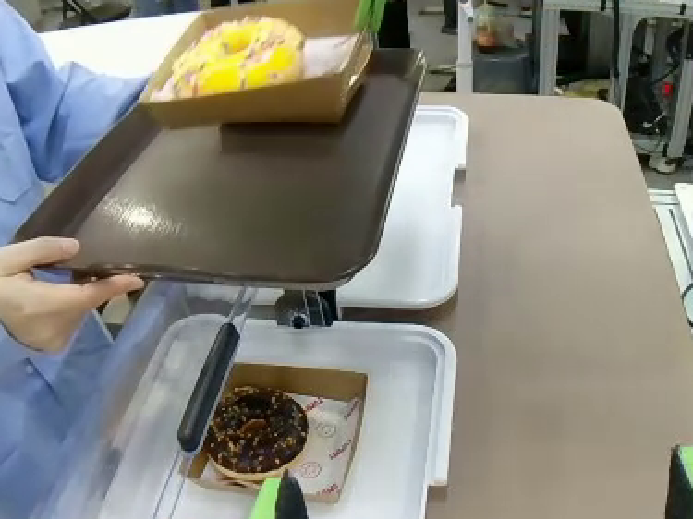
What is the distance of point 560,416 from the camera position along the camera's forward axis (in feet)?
1.923

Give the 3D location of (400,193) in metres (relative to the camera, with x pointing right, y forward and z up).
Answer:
(0.070, 0.880, 0.088)

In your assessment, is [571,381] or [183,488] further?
[571,381]

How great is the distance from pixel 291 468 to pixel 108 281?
227 mm

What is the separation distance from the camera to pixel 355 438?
0.577 m

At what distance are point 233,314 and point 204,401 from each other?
29.6 cm

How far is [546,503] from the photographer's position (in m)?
0.518

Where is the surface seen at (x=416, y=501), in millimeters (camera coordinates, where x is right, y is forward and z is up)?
(55, 525, -199)

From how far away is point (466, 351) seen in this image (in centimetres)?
66.2

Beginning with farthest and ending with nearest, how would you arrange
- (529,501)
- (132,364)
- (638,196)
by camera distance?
(638,196) > (132,364) > (529,501)

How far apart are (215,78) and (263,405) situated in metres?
0.303

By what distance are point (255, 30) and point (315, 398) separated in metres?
0.335

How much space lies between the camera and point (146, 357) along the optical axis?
66.0cm

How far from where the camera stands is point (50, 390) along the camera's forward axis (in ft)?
2.041

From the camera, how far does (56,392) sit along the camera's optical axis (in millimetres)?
627

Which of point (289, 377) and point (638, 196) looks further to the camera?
point (638, 196)

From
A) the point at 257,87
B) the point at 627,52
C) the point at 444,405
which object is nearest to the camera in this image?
the point at 257,87

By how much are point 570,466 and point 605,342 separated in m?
0.162

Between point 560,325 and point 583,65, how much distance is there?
2.464 m

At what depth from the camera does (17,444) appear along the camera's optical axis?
23.03 inches

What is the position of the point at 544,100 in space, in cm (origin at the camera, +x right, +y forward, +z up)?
(33.2, 108.4, 27.4)

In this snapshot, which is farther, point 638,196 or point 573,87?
point 573,87

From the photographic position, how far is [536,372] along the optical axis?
2.076ft
